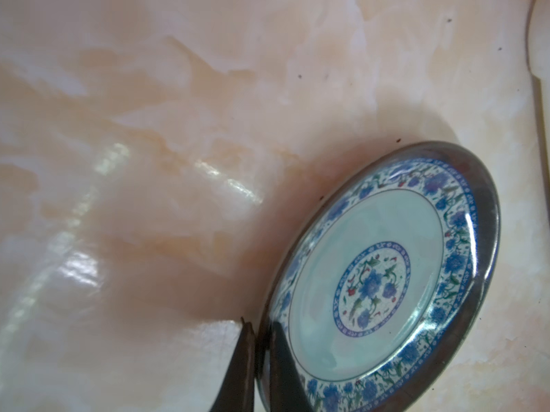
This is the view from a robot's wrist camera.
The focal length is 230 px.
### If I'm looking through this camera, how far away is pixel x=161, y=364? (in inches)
3.6 inches.

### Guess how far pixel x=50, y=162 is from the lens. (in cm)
6.0 centimeters.

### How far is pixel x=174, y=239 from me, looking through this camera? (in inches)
3.2 inches.

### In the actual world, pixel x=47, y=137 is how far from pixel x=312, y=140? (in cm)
8.4 centimeters.

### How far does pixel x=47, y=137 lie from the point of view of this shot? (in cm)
5.9 centimeters.

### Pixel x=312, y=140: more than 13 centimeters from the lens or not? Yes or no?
No.

